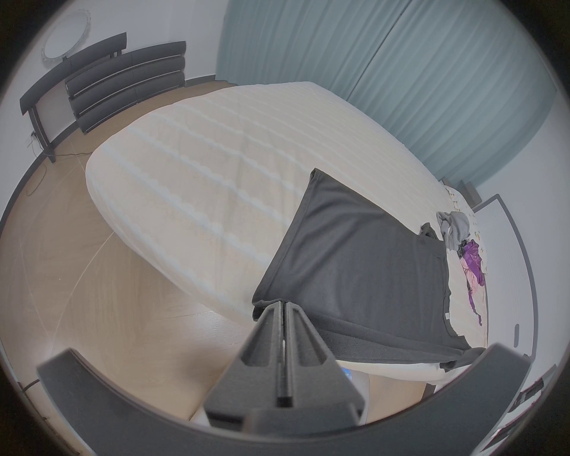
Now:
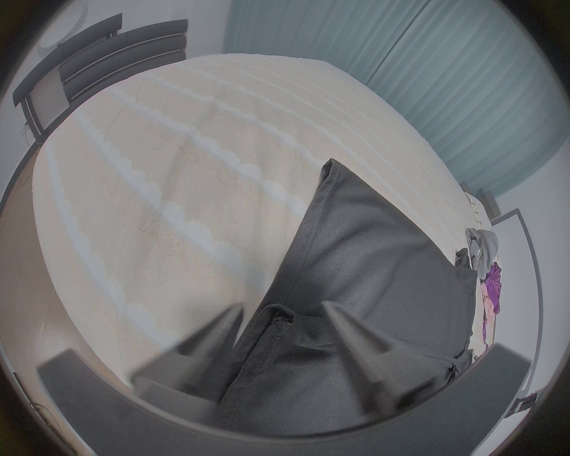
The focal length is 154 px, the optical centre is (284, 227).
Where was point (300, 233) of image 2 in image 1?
[302, 203]
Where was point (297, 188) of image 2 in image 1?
[298, 184]
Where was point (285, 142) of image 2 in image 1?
[290, 161]
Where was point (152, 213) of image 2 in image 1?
[233, 194]
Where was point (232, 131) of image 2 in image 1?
[261, 155]
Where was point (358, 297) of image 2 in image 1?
[334, 233]
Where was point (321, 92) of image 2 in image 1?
[308, 119]
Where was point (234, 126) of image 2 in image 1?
[261, 152]
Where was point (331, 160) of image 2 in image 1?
[315, 169]
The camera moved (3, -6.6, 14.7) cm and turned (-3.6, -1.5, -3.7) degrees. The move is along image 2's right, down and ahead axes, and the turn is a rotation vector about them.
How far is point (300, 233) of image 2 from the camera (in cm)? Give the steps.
Same point in image 1: (302, 203)
Lens distortion: small
Without the rotation = (302, 203) rotated by (3.6, 1.5, 3.7) degrees = (308, 194)
Shift in y = 194 - 233 = -39 px
Pixels from centre = 194 - 227 = -33 px
Depth = (focal length * move down - pixels from centre * move ahead) / shift = (154 * (-6.6) - (-33) * 14.7) / (-39) = (-1016.4 - (-485.1)) / (-39) = -531.3 / (-39) = 13.6 cm
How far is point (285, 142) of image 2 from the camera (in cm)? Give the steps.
Same point in image 1: (290, 161)
Lens distortion: too large to triangulate
Depth by eye ≈ 17.8 cm
